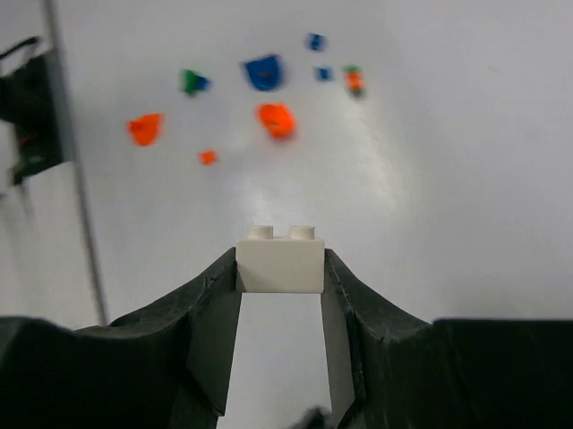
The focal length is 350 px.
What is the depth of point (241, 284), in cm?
12.8
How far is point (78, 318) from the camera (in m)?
0.476
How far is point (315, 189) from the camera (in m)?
0.413
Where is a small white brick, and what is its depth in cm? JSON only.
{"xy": [273, 264], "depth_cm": 12.7}
